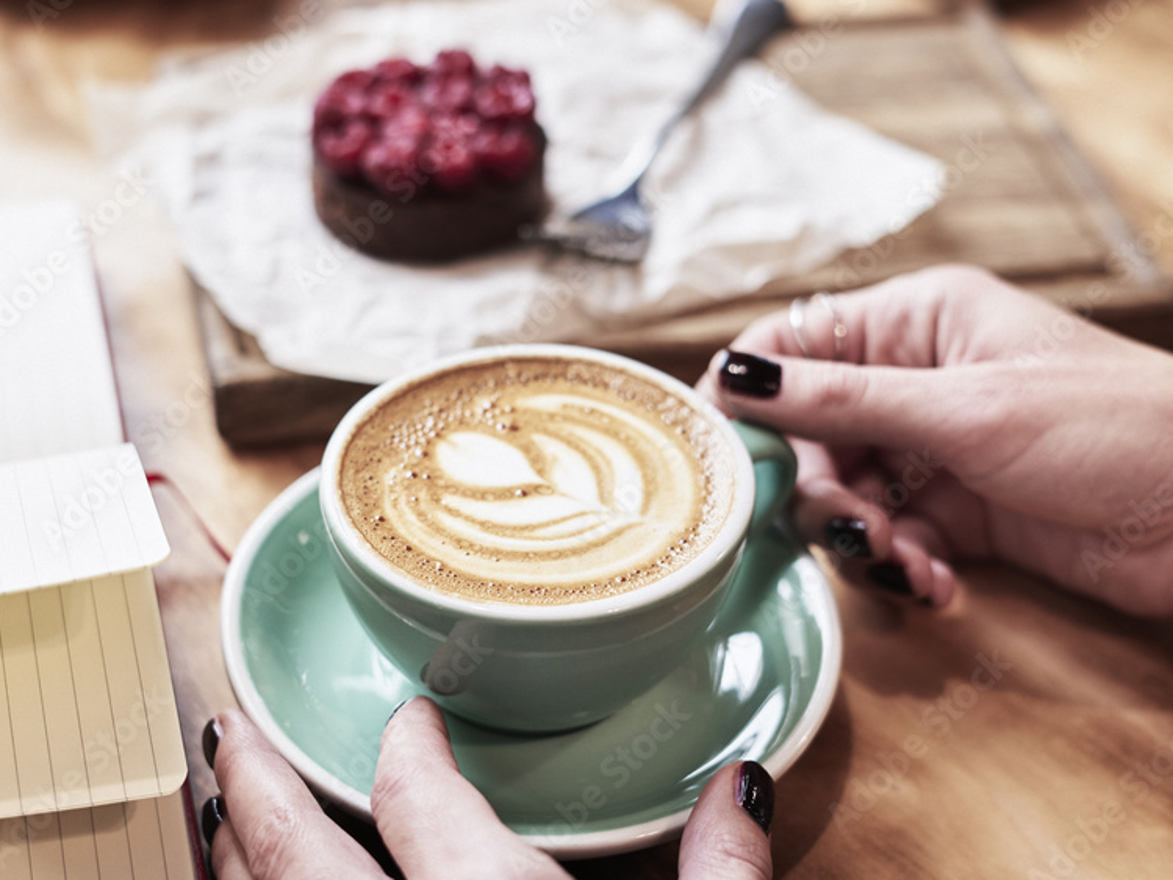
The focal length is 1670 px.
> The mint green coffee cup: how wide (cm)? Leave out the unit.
10.7
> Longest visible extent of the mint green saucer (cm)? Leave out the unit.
14.5
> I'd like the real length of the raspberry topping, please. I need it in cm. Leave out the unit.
7.7
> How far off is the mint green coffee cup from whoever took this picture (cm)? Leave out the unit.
39.8
